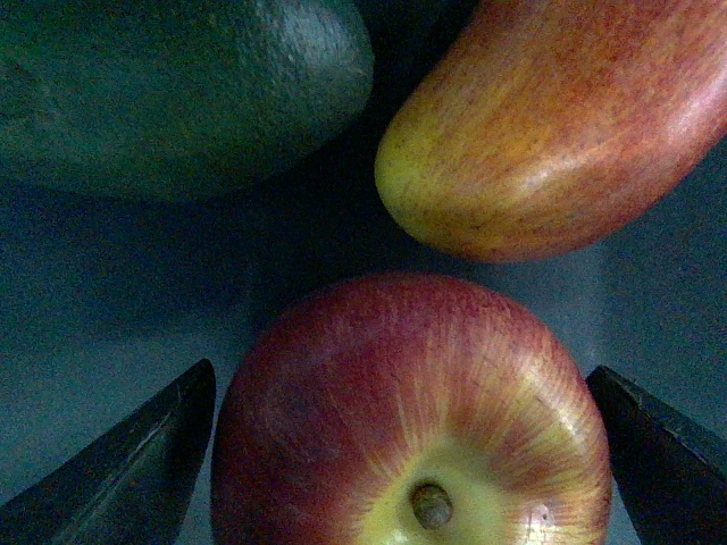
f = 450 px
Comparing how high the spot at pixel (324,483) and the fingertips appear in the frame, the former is lower.
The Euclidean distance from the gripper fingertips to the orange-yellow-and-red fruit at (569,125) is 0.061 m.
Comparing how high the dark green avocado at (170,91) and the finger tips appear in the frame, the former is higher.
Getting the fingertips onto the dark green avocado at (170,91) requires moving 0.042 m left, 0.059 m up and 0.009 m forward.
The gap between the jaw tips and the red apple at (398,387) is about 0.033 m.
